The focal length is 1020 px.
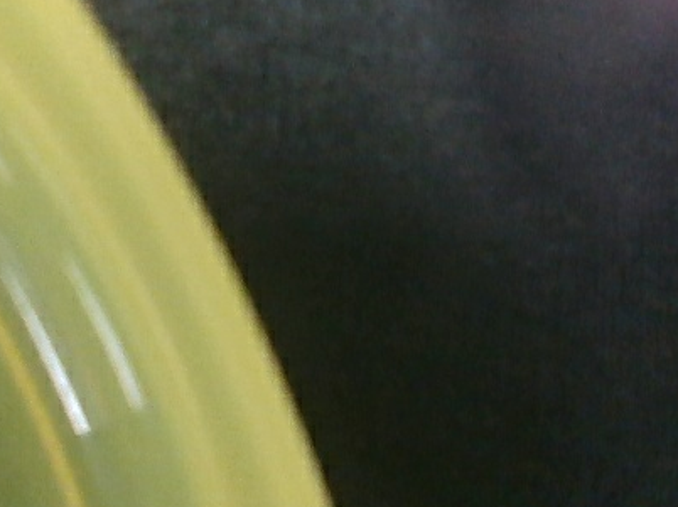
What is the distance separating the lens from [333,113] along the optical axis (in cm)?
6.5

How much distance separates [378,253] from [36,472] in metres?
0.025

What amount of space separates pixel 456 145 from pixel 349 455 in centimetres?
2.1

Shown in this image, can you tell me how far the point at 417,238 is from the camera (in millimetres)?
65

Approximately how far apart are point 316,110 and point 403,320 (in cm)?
1.4

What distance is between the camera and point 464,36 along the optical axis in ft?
0.214

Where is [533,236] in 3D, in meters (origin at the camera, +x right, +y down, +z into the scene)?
(0.012, -0.001, 0.065)

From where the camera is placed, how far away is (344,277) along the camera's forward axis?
6.5 cm

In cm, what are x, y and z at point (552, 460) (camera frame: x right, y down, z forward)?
(1.3, 1.3, 6.5)

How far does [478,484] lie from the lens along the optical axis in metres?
0.064

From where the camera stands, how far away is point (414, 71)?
2.56 inches

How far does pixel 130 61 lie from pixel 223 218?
11 millimetres

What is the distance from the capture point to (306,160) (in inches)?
2.55

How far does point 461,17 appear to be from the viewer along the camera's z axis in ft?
0.214

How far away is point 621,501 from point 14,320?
39mm

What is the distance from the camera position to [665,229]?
0.065 meters

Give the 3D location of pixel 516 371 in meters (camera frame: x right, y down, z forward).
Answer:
(0.011, 0.007, 0.065)
